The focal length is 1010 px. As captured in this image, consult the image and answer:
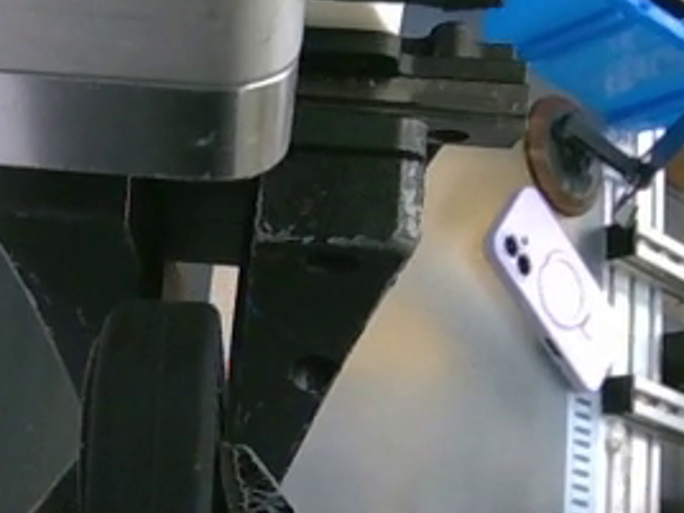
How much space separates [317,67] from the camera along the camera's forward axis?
13.5 cm

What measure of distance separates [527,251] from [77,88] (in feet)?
2.25

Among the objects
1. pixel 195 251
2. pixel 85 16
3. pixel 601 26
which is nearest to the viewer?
pixel 85 16

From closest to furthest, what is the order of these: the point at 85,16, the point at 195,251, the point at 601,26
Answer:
the point at 85,16 < the point at 195,251 < the point at 601,26

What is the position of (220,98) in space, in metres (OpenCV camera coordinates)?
(-0.010, -0.012, 0.081)

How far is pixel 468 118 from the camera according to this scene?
0.14 metres

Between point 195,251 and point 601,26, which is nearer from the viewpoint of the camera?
point 195,251

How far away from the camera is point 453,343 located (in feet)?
2.25

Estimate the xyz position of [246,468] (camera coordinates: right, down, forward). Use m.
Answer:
(-0.013, 0.028, 0.130)

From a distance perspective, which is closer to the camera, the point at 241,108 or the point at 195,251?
the point at 241,108

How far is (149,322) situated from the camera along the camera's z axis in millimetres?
101

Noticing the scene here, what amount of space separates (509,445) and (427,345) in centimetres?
10.2

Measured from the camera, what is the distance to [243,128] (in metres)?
0.08

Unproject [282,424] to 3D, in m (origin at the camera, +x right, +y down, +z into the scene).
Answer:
(-0.011, 0.030, 0.177)

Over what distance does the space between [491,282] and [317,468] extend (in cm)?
21.6

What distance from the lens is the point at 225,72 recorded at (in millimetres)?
79

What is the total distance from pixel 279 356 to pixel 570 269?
2.101 ft

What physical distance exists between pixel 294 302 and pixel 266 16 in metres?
0.08

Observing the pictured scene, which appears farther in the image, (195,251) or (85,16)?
(195,251)

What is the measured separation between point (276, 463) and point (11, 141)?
114mm

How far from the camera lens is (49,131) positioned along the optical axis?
0.270 ft

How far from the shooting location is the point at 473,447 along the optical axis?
682 millimetres

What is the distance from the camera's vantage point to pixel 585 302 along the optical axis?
30.97 inches
